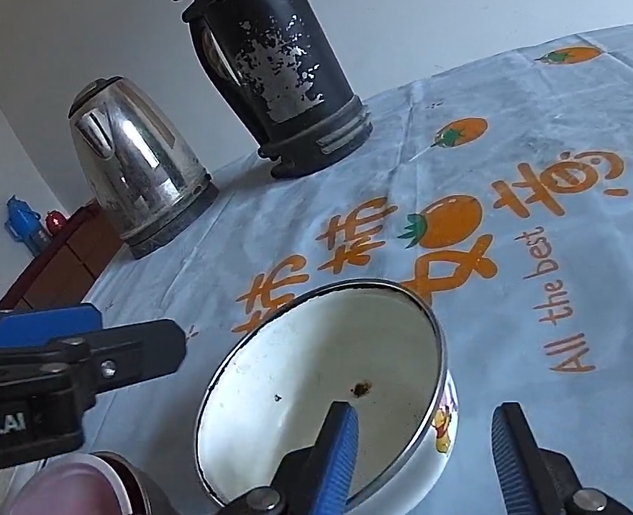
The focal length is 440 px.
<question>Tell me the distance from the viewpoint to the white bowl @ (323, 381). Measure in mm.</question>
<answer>198 mm</answer>
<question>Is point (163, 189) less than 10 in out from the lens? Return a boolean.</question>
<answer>False</answer>
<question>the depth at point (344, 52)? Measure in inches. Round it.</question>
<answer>63 in</answer>
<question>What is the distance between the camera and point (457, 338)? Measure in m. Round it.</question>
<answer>0.19 m</answer>
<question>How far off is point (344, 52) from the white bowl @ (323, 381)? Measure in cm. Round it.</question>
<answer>165 cm</answer>
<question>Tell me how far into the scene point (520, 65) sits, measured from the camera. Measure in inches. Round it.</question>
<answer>19 in</answer>
